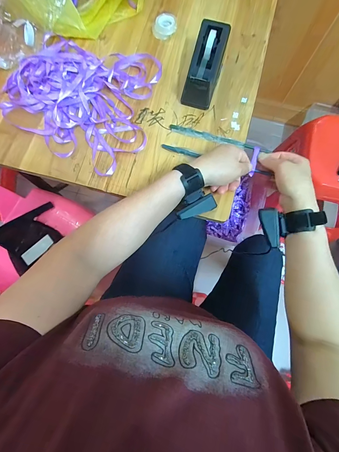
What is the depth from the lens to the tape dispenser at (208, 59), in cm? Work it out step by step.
Opposite edges: (217, 22), (194, 107)
Real size parallel to the image plane ~ 17.7 cm
Size in the image = sqrt((217 - 194)**2 + (107 - 22)**2) = 88 px
Focal length ~ 230 px
Depth = focal length * real size / size in the image = 230 * 17.7 / 88 = 46.3 cm
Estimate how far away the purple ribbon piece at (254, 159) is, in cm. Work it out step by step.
Opposite edges: (257, 146), (250, 177)
Real size parallel to the image plane ~ 6.1 cm
Size in the image = sqrt((257 - 250)**2 + (177 - 146)**2) = 32 px
Depth = focal length * real size / size in the image = 230 * 6.1 / 32 = 43.8 cm
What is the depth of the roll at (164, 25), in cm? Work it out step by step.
Opposite edges: (164, 12), (164, 40)
Real size parallel to the image plane ~ 6.2 cm
Size in the image = 40 - 12 = 28 px
Depth = focal length * real size / size in the image = 230 * 6.2 / 28 = 50.9 cm
